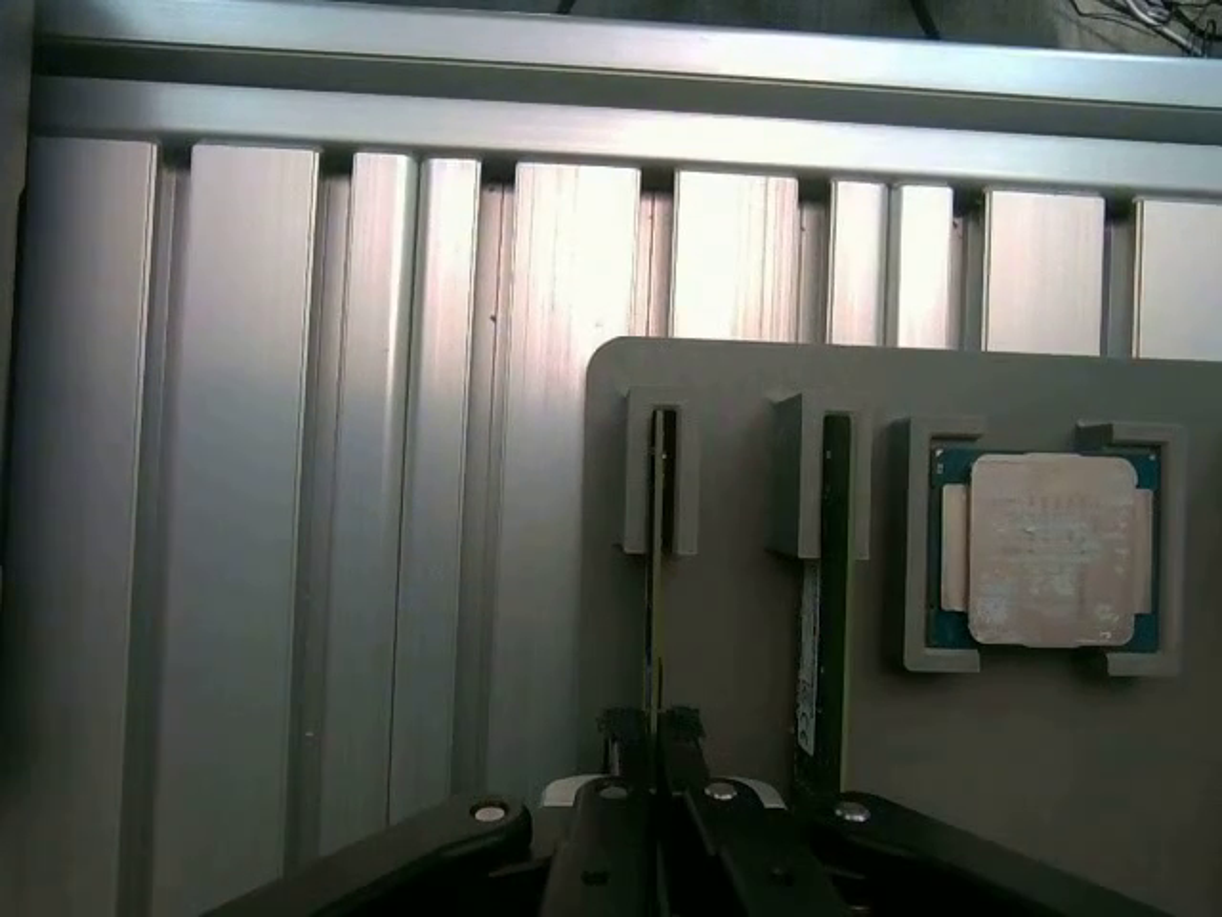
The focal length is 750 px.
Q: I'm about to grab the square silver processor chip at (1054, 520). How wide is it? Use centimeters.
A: Maybe 4.0 cm.
